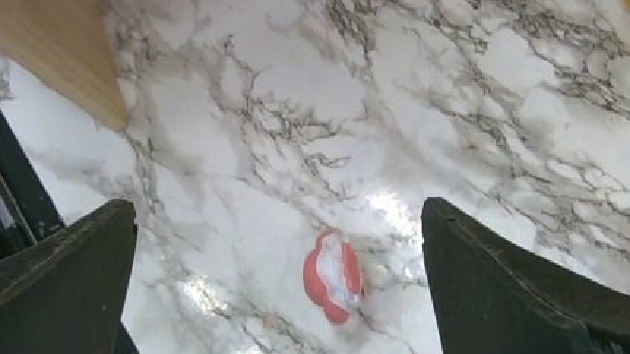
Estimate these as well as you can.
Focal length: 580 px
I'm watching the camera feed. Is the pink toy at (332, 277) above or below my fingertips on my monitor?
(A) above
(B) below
(B) below
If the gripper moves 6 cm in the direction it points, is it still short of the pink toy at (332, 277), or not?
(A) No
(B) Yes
(B) Yes
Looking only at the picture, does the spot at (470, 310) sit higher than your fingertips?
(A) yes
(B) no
(B) no
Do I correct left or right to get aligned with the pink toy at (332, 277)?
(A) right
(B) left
(A) right
